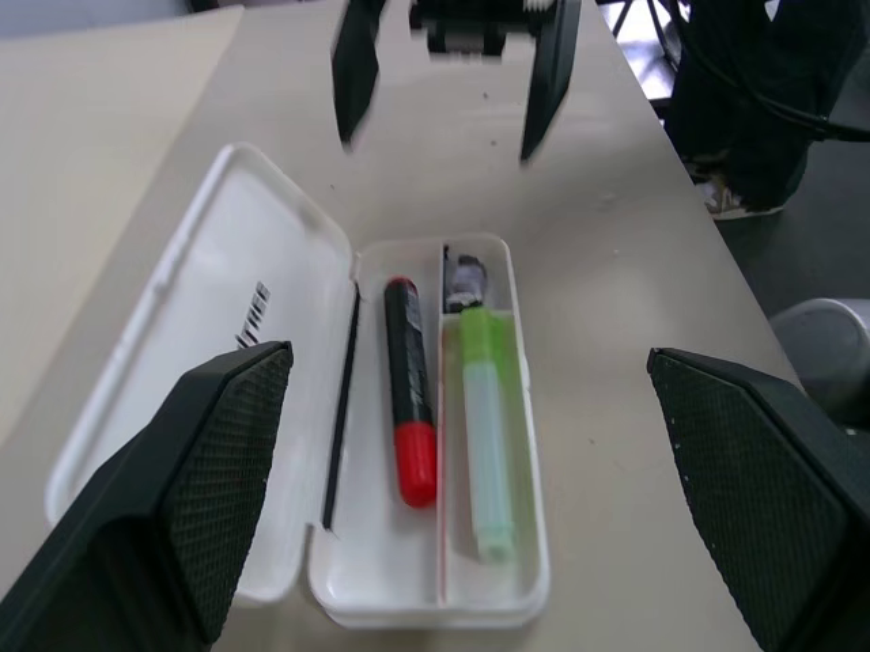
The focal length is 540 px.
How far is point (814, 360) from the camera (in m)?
0.349
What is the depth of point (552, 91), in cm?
20.8
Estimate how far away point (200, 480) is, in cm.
6.5
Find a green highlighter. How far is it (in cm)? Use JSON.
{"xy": [479, 326], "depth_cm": 26.4}
